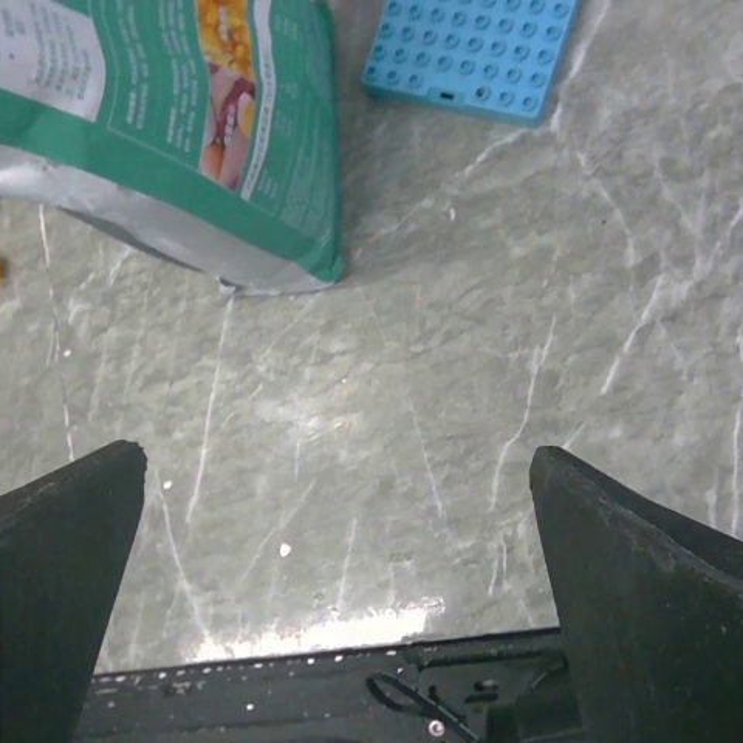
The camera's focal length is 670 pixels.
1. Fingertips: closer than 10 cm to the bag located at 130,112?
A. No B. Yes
A.
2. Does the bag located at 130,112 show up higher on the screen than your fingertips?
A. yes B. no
A.
